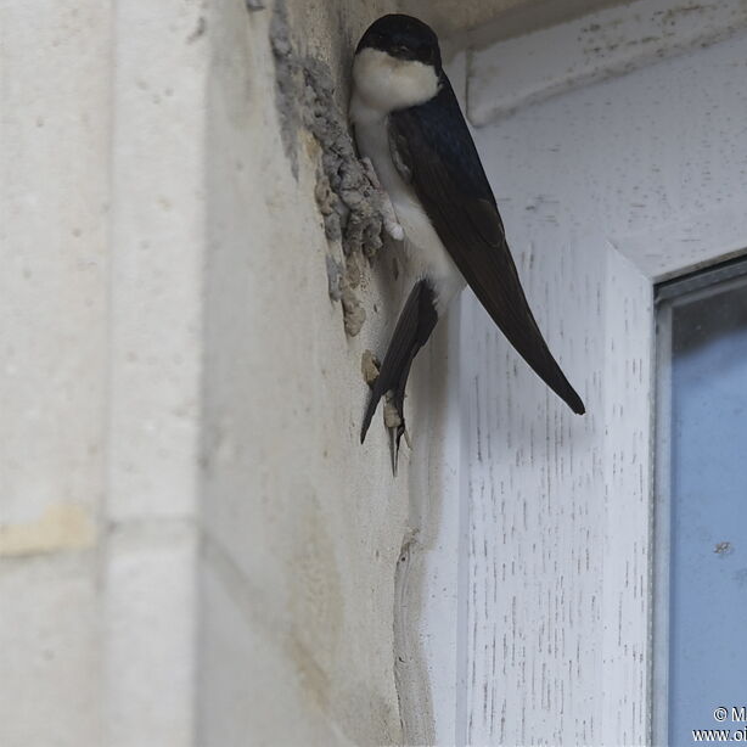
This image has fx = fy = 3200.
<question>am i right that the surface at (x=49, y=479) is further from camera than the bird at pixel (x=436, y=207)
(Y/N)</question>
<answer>N</answer>
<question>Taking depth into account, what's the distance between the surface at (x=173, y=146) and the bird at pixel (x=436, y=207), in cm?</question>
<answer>About 16.2 cm apart.</answer>
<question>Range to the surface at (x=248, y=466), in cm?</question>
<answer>It's roughly 76.9 cm from the lens.</answer>
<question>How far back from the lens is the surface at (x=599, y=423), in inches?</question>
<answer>Close to 35.3 in.</answer>
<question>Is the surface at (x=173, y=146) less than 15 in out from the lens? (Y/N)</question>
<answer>N</answer>
